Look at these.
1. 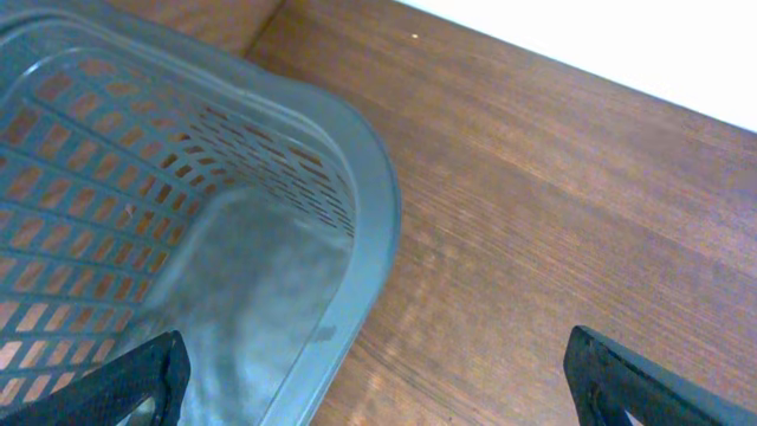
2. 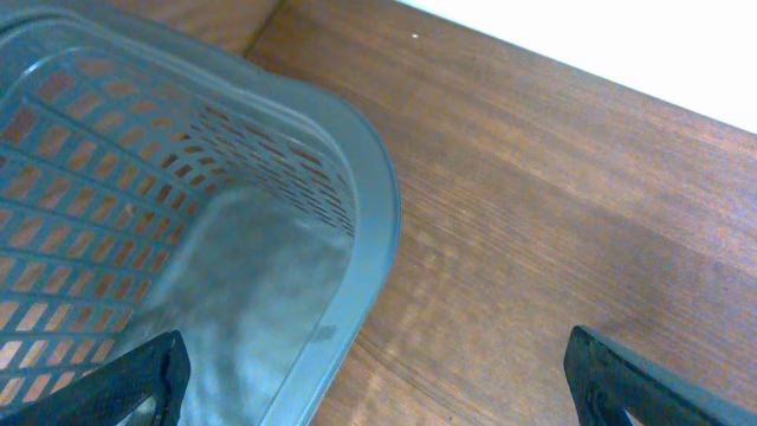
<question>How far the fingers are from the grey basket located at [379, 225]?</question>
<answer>68 mm.</answer>
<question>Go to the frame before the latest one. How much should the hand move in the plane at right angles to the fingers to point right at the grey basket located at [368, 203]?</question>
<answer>Left: 4 mm, up: 6 mm.</answer>
